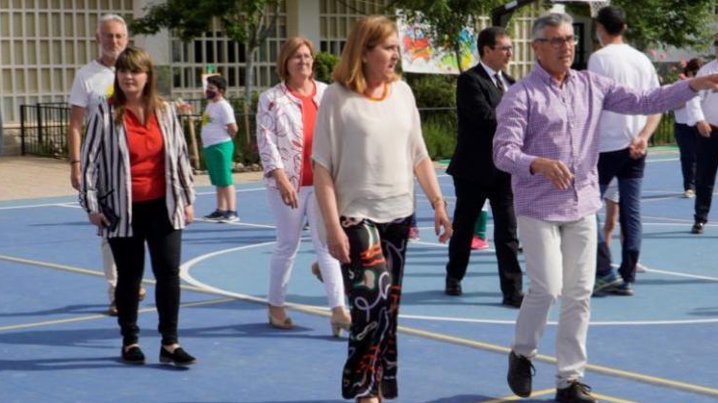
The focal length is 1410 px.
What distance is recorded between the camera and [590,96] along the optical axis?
7055 millimetres

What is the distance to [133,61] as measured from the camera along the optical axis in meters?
7.69

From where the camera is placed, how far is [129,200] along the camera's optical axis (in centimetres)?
765

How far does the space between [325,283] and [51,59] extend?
62.0ft

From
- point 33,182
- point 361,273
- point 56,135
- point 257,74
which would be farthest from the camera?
point 257,74

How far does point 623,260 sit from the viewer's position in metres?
10.3

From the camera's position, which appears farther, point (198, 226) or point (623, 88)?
point (198, 226)

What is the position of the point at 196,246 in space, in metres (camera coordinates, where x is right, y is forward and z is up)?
(-1.52, 13.19, -0.42)

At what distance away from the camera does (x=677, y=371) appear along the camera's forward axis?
754 centimetres

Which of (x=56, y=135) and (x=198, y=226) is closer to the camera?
(x=198, y=226)

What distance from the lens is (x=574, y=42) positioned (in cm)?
709

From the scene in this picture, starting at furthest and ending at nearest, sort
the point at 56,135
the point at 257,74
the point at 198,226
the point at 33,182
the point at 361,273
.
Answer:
the point at 257,74 → the point at 56,135 → the point at 33,182 → the point at 198,226 → the point at 361,273

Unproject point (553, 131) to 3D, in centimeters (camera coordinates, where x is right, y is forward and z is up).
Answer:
(96, 690, 35)

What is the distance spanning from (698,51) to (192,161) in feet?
52.5

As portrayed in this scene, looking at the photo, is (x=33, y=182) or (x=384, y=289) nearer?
(x=384, y=289)

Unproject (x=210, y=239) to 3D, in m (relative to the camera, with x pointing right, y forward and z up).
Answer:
(-1.45, 13.70, -0.37)

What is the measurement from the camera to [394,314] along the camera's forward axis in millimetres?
6560

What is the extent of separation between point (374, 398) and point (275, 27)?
23.2 meters

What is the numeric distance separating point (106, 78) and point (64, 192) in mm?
10567

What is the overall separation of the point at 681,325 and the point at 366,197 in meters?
3.26

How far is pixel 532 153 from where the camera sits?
273 inches

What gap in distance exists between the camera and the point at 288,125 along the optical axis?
8581 mm

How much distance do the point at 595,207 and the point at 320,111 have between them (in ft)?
5.04
